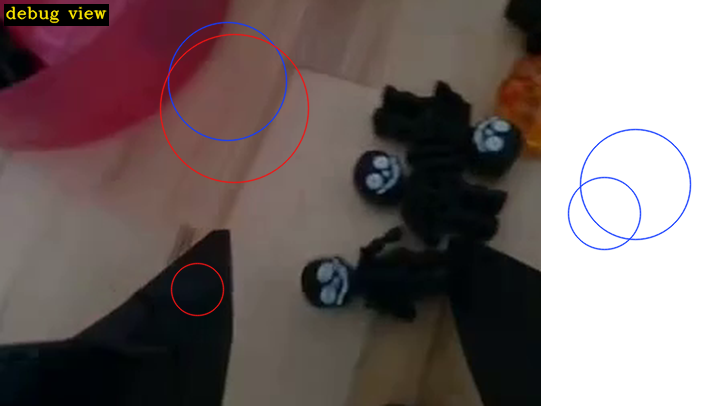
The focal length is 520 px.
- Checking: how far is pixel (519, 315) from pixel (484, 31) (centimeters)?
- Approximately 8.4 cm
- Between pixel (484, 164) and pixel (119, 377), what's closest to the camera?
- Pixel (119, 377)
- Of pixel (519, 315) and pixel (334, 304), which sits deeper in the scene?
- Pixel (334, 304)
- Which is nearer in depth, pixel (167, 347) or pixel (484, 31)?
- Pixel (167, 347)
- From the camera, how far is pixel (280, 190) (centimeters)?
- Approximately 13.2 cm
